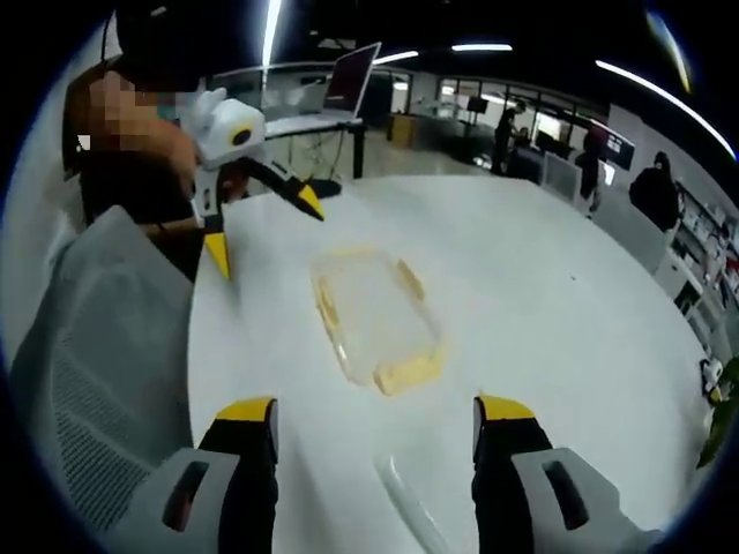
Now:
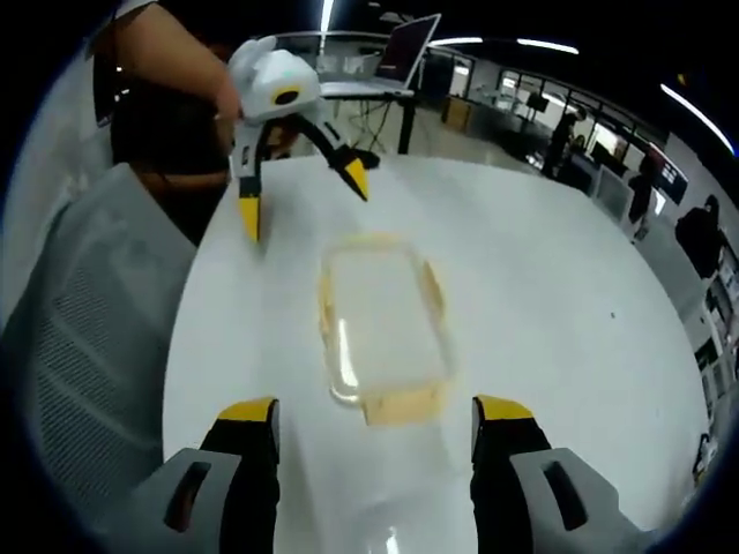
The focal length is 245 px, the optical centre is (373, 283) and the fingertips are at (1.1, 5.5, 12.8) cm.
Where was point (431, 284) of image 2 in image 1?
[409, 280]
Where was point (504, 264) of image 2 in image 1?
[467, 256]
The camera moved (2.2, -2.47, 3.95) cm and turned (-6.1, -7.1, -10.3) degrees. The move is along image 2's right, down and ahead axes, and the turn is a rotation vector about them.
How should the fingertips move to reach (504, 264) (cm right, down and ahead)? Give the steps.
In image 1: (467, 256)
Lens distortion: small
Without the rotation = (467, 256) rotated by (6.1, 7.1, 10.3) degrees = (511, 248)
Shift in y = 248 - 264 = -16 px
Pixels from centre = 248 - 283 = -35 px
Depth = (focal length * move down - pixels from centre * move ahead) / shift = (245 * (-2.47) - (-35) * 3.95) / (-16) = (-605.15 - (-138.25)) / (-16) = -466.9 / (-16) = 29.2 cm
Right of the camera ~ 17.4 cm
Down from the camera ~ -2.5 cm
Offset = (right, down, depth) - fingertips = (17.4, -2.5, 29.2) - (1.1, 5.5, 12.8) = (16.3, -8.0, 16.4) cm
Would closing now pinch that exact spot? no
